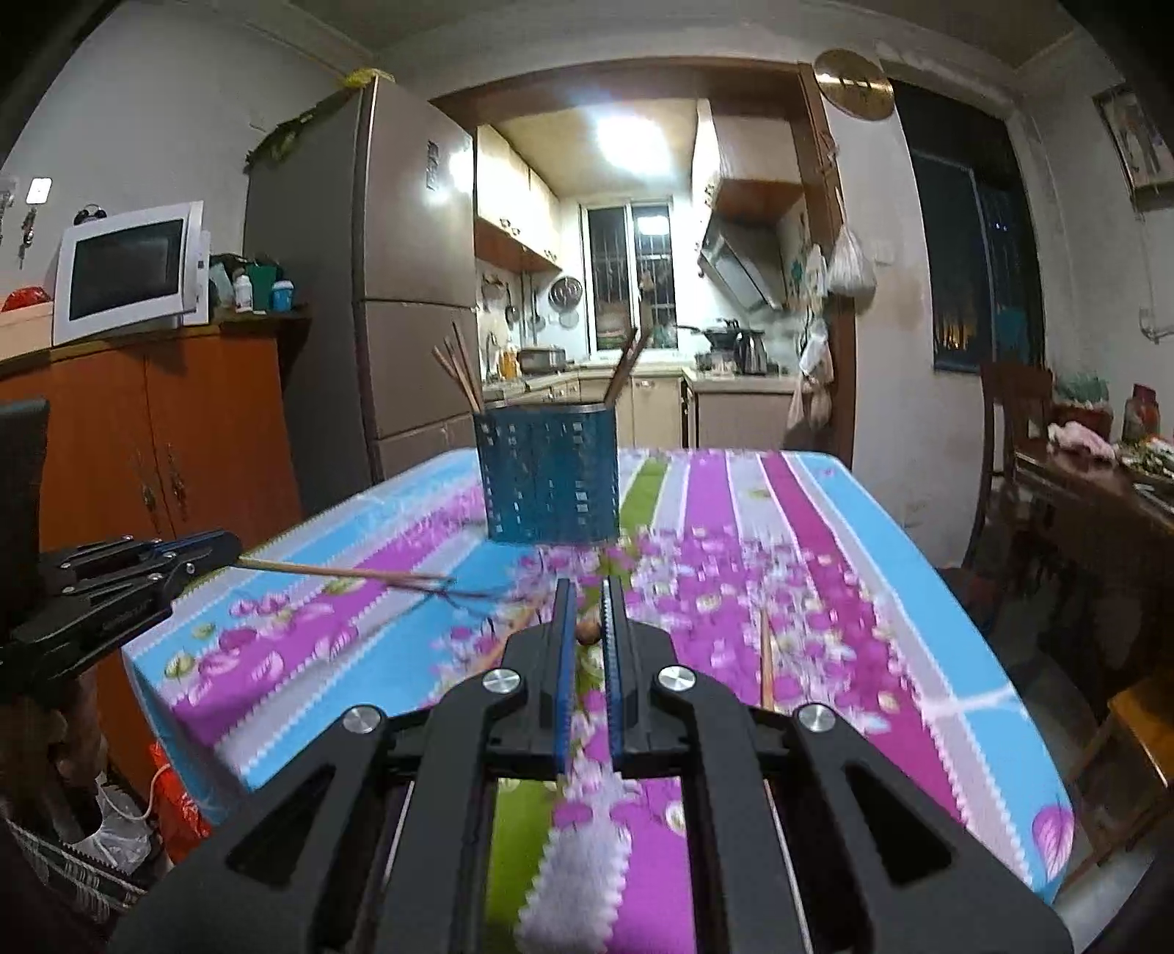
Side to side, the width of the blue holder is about fourteen centimetres.
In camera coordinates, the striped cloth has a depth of forty-four centimetres.
